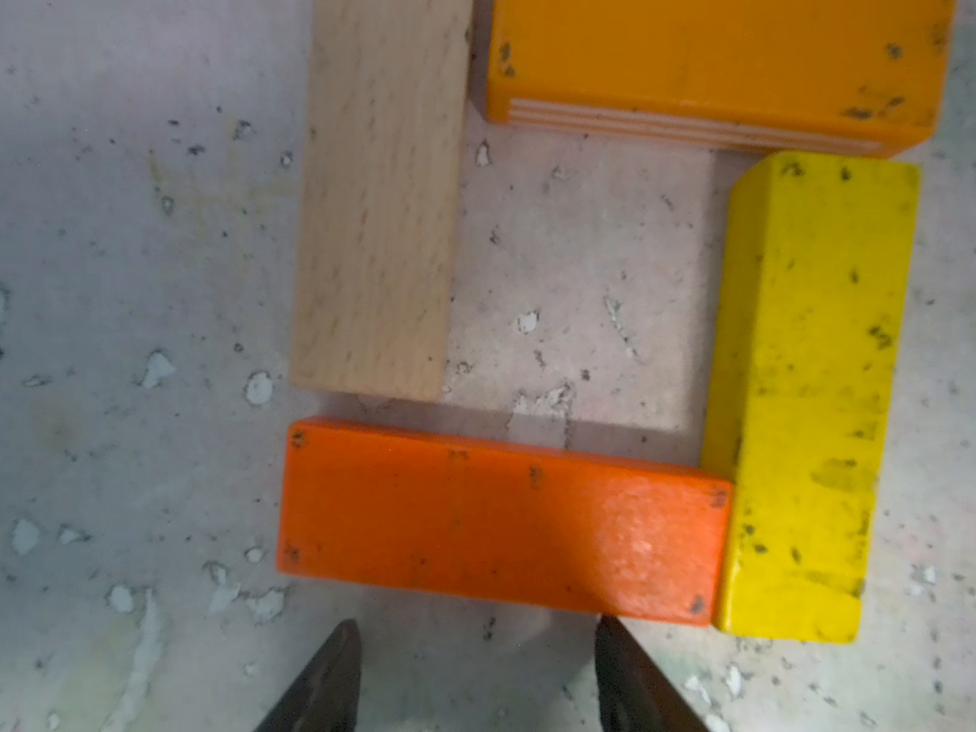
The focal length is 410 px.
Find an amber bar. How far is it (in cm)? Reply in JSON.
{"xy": [711, 63], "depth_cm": 7.7}
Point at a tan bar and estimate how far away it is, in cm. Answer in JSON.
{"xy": [374, 203], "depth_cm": 7.6}
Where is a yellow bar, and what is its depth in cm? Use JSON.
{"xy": [806, 392], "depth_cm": 8.0}
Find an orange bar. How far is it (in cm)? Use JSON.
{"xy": [501, 519], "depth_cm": 8.1}
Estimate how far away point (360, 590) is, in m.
0.093
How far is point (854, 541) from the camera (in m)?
0.082
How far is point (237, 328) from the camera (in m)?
0.089
